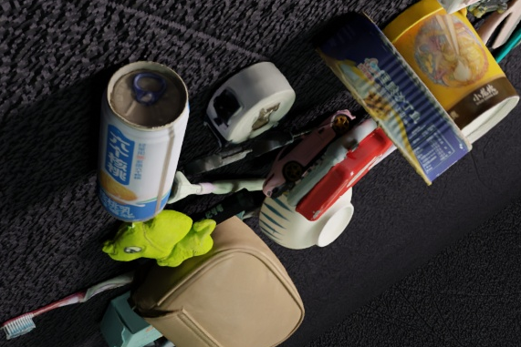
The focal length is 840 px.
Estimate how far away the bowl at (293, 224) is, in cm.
93.3
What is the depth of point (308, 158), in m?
0.826
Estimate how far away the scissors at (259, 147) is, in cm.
73.3
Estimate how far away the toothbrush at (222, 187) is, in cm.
79.8
